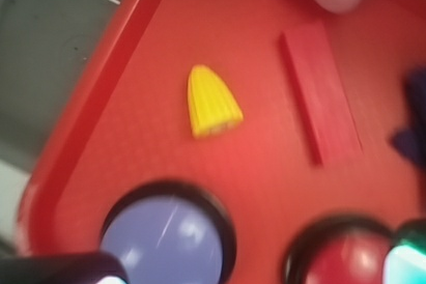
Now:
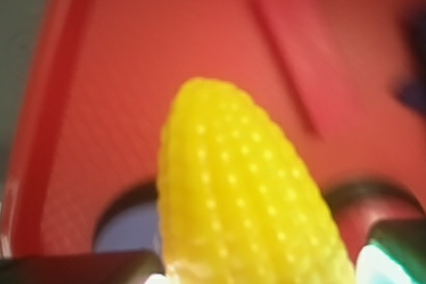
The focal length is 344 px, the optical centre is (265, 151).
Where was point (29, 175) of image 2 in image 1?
[60, 156]
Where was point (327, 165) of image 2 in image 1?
[323, 194]
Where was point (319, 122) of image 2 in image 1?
[322, 154]
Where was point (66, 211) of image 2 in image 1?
[84, 195]
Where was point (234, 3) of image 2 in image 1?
[266, 43]
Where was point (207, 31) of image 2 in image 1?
[239, 62]
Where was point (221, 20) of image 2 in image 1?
[252, 54]
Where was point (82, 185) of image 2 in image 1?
[104, 173]
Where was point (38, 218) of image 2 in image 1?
[57, 196]
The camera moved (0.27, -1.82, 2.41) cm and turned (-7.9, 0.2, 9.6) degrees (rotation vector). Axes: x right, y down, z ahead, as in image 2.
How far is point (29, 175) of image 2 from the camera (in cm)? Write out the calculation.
Match in image 1: (60, 156)
Lens distortion: too large to triangulate
Depth by eye ≈ 18.5 cm
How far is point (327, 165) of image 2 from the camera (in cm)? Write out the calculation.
Match in image 1: (323, 194)
Lens distortion: small
Without the rotation = (323, 194) rotated by (7.9, -0.2, -9.6) degrees = (324, 136)
Shift in y = 136 − 165 = -29 px
Pixels from centre = 136 − 151 = -15 px
Depth = (focal length × move down − pixels from centre × move ahead) ÷ shift = (344 × (-1.82) − (-15) × 2.41) ÷ (-29) = (-626.08 − (-36.15)) ÷ (-29) = -589.93 ÷ (-29) = 20.3 cm
